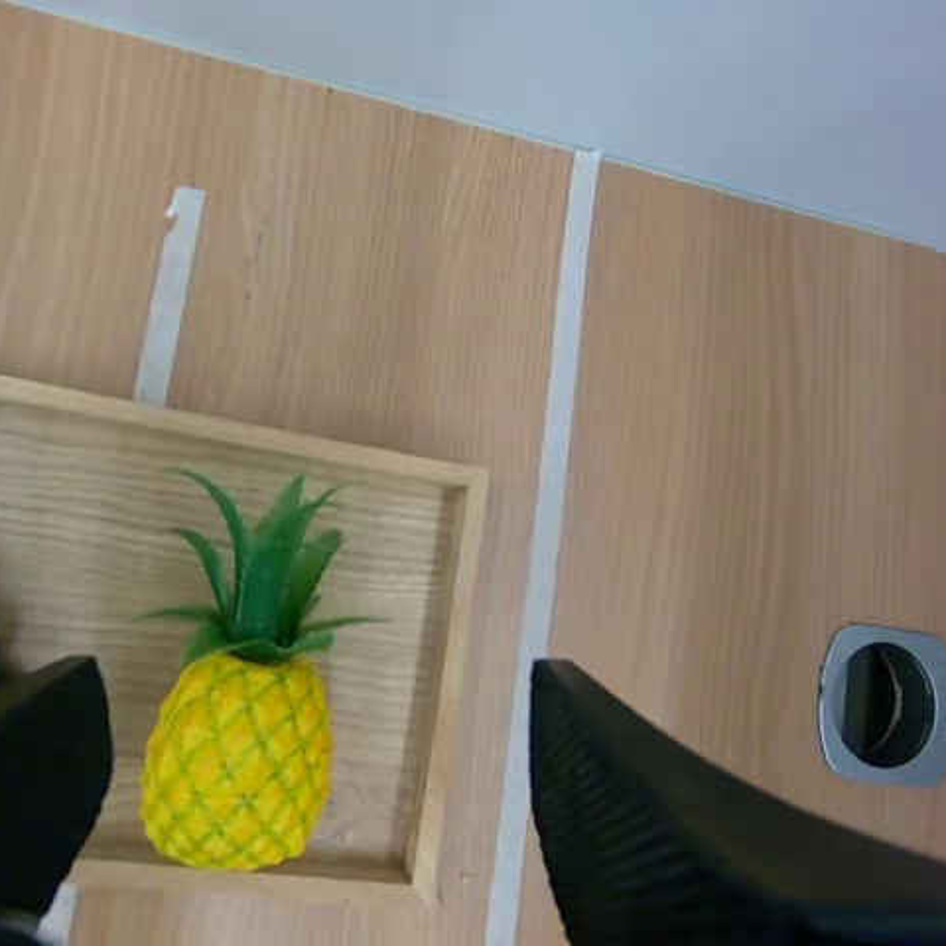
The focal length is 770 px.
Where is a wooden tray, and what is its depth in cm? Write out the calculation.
Position in the image: (52, 477)
Endpoints: (148, 886), (206, 419)
Apparent size = sqrt((206 - 148)**2 + (886 - 419)**2) = 471 px
Actual size ~ 16.0 cm
Depth = focal length * actual size / apparent size = 770 * 16.0 / 471 = 26.2 cm
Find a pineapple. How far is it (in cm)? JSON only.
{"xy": [235, 777], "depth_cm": 22.1}
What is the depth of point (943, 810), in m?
0.34
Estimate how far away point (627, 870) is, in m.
0.08
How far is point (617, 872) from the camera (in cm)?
7.9
